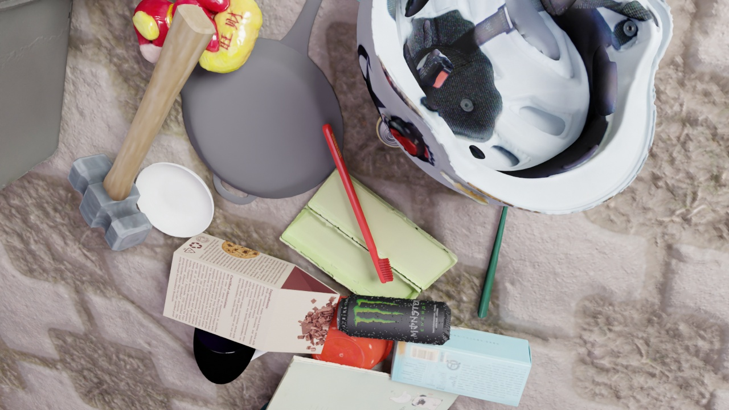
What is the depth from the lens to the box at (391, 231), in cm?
64.8
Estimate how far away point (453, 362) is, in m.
0.663
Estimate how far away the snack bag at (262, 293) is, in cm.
67.7
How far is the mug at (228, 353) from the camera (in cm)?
73.9
